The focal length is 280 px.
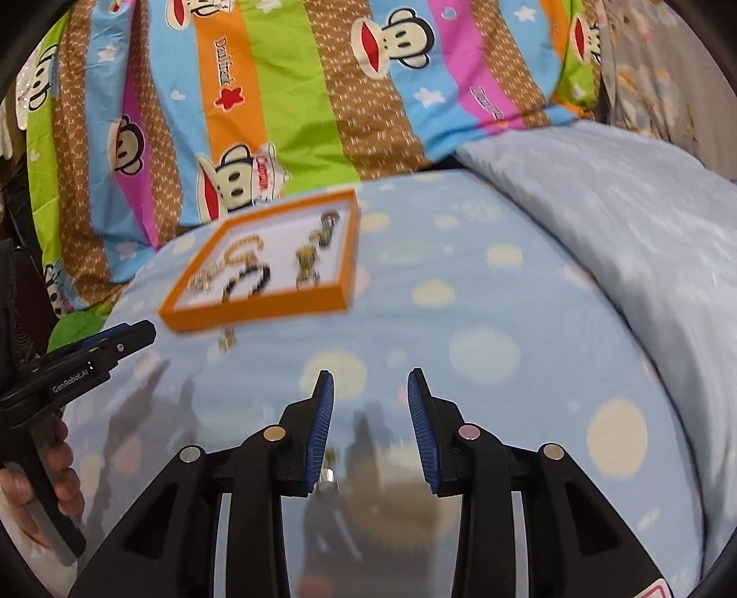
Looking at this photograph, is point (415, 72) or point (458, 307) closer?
point (458, 307)

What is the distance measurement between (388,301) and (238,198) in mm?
450

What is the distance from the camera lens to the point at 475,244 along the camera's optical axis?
0.891ft

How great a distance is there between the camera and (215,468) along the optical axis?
0.064 metres

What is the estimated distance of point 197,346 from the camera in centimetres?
24.4

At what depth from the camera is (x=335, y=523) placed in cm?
12.3

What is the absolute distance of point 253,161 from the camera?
507 mm

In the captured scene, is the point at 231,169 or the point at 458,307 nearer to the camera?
the point at 458,307

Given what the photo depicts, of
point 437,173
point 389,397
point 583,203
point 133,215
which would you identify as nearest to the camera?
point 389,397

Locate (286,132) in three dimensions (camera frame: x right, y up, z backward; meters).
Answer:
(-0.170, 0.361, -0.483)

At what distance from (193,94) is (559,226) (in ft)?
2.420

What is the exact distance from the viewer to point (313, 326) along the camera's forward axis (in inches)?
9.11

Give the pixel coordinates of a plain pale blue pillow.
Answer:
[622, 221]

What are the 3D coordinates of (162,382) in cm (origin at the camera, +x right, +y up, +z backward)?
(-20.2, -7.1, -21.8)

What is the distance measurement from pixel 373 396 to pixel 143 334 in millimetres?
173

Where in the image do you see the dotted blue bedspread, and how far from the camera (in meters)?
[484,322], 0.200 meters

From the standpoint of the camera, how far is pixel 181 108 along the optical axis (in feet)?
1.352

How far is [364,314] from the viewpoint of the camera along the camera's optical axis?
0.230 m

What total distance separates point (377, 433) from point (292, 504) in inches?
2.70

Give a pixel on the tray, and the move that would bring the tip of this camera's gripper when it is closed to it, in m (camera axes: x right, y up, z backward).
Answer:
[258, 313], offset (-0.099, 0.033, -0.108)
